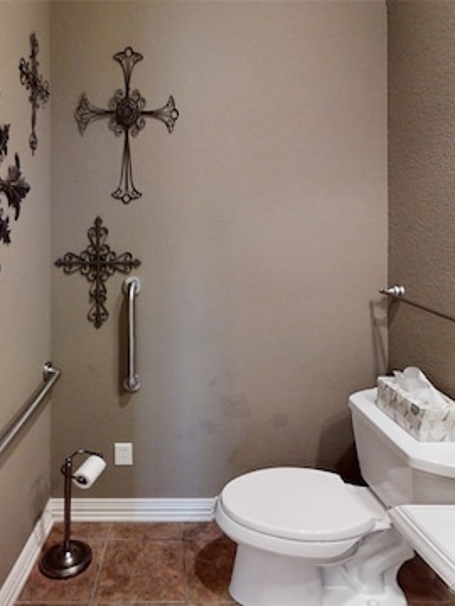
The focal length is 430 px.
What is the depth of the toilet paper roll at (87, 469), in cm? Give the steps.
Edge pixels: (101, 456), (76, 486)
Physical size ≈ 15.3 cm
Size in the image = sqrt((101 - 76)^2 + (486 - 456)^2) = 39 px
Depth = focal length * physical size / size in the image = 430 * 15.3 / 39 = 168.7 cm
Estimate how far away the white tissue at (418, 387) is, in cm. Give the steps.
Edge pixels: (406, 367), (445, 409)
Physical size ≈ 18.4 cm
Size in the image = sqrt((445 - 406)^2 + (409 - 367)^2) = 57 px
Depth = focal length * physical size / size in the image = 430 * 18.4 / 57 = 138.8 cm
